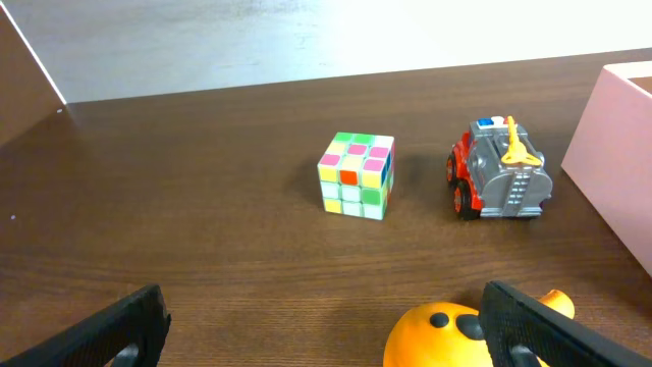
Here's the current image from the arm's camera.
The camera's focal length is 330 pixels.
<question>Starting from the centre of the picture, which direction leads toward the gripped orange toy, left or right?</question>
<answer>Right</answer>
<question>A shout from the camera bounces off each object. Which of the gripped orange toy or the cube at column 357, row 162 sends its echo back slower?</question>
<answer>The cube</answer>
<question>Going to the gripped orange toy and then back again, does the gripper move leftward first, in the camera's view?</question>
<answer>No</answer>
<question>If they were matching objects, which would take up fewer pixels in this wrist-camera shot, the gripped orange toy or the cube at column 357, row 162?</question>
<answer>The cube</answer>
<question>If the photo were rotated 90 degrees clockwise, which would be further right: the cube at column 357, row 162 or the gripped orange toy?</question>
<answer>The cube</answer>
